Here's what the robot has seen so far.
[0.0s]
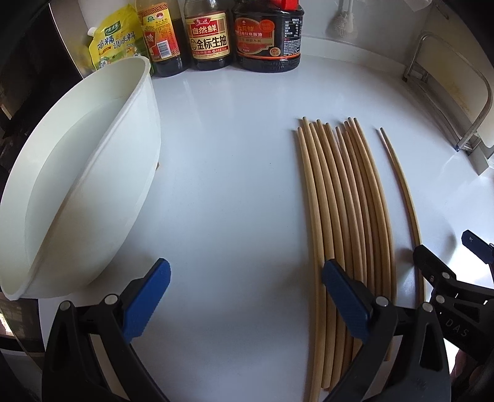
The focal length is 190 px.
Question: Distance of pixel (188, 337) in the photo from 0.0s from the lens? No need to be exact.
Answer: 4 inches

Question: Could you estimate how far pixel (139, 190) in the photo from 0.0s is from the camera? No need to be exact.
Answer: 5 inches

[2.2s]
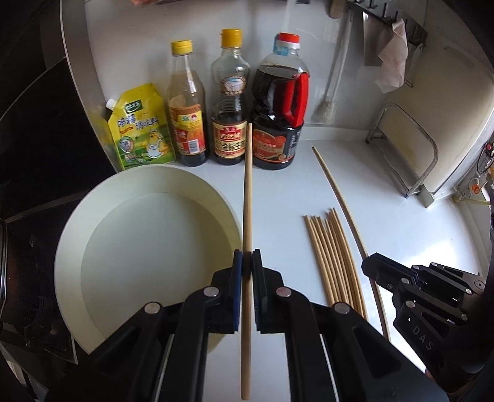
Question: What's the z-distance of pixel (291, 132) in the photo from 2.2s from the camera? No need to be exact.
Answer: 12 inches

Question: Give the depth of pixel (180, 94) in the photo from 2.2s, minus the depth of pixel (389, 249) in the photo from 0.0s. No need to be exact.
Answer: 5 inches

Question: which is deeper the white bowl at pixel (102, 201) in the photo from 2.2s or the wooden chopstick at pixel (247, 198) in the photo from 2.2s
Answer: The white bowl

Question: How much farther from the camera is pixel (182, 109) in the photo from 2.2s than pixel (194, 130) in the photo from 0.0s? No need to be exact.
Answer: 3 inches

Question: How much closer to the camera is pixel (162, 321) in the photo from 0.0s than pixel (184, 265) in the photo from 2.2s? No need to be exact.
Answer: 5 inches

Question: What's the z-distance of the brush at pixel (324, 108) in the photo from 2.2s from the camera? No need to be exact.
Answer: 15 inches

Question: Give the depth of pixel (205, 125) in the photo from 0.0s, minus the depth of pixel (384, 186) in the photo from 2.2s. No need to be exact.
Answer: -8 inches

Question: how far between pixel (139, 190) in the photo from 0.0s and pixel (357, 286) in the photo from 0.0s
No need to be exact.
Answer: 6 inches

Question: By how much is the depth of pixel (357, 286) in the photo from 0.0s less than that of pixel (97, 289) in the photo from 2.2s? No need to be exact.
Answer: 5 inches

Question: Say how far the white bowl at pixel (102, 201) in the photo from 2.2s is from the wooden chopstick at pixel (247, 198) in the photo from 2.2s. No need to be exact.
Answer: 10 inches

